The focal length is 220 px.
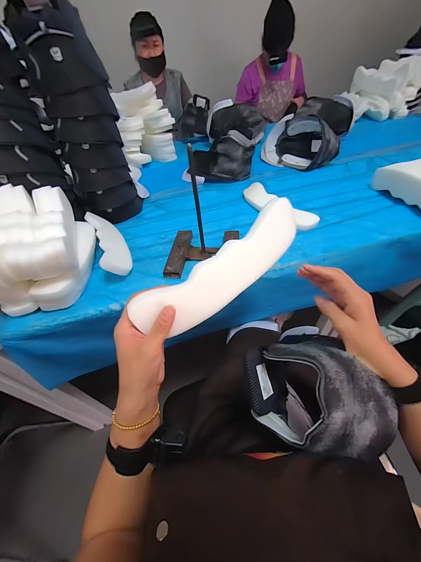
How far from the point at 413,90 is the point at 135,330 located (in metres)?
1.979

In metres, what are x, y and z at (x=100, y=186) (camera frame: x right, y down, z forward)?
(-0.303, -0.258, 0.599)

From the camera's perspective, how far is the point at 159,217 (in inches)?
27.76

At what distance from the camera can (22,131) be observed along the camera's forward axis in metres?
0.500

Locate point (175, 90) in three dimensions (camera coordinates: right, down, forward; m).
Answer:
(-0.226, -1.214, 1.394)

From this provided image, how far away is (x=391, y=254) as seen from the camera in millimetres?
575

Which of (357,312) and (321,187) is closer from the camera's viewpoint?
(357,312)

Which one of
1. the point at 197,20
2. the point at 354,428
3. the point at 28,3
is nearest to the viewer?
the point at 354,428

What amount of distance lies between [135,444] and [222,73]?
2784 mm

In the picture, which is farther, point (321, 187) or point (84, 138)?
point (321, 187)

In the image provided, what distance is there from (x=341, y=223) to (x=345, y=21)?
2.045m

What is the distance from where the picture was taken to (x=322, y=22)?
1.642m

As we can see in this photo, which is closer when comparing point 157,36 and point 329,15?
point 157,36

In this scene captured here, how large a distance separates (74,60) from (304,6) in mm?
2261

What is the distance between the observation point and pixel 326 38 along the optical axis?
65.96 inches

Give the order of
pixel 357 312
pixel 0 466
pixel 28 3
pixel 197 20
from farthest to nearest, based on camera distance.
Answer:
pixel 197 20 → pixel 0 466 → pixel 28 3 → pixel 357 312

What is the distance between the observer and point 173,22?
145.7 cm

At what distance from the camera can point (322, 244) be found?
21.36 inches

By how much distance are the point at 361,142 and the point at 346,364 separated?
1.713 m

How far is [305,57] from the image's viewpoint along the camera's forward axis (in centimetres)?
182.0

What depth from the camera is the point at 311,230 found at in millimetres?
592

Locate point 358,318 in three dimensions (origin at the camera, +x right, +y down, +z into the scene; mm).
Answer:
(196, 49, 288)

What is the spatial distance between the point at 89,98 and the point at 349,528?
0.793m
